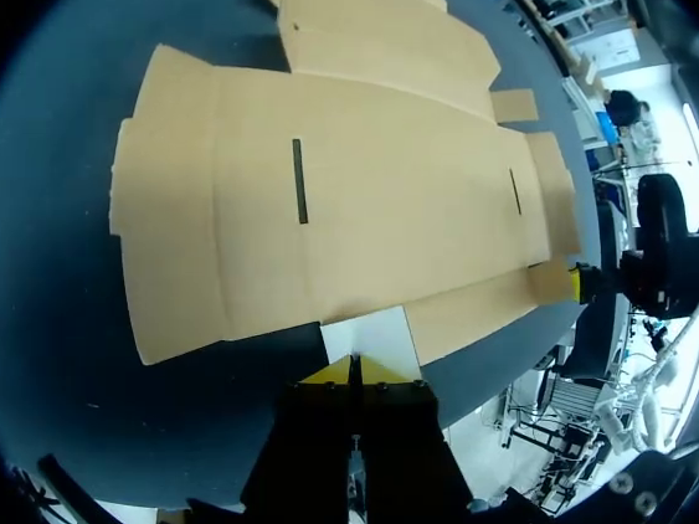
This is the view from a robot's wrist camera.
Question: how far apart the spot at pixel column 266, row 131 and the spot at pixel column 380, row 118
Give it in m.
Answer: 0.069 m

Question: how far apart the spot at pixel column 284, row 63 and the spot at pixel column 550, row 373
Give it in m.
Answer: 1.801 m

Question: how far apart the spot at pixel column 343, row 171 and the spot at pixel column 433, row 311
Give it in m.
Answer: 0.096 m

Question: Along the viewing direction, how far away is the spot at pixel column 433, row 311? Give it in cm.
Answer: 15.1 cm

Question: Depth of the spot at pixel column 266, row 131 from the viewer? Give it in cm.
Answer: 11.2 cm

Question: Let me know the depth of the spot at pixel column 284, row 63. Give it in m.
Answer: 0.115 m

